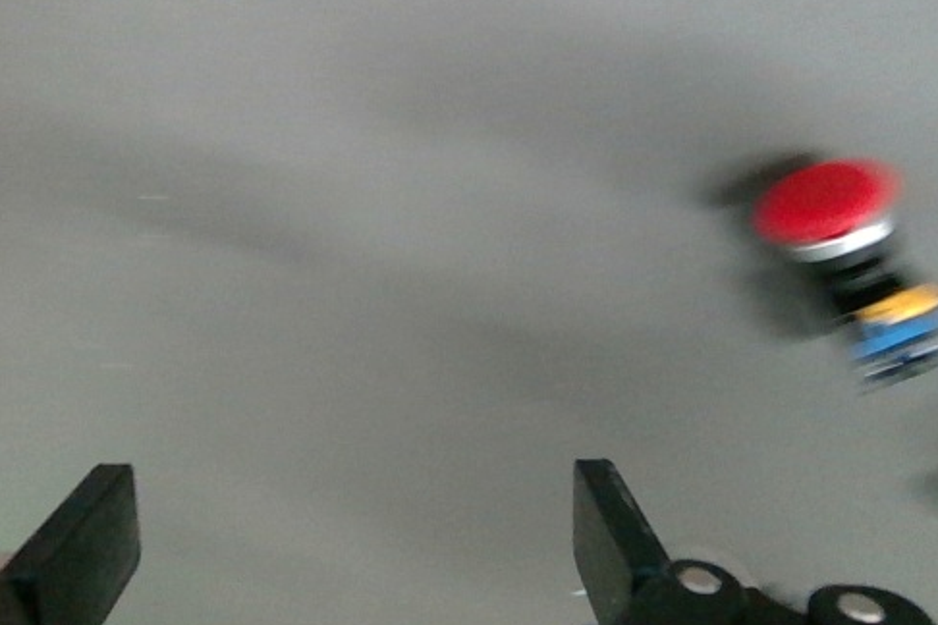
Q: Looking at this frame, how far are the fingertips from the red-capped button at (x=821, y=201)? No need to be exact.
A: Approx. 176 mm
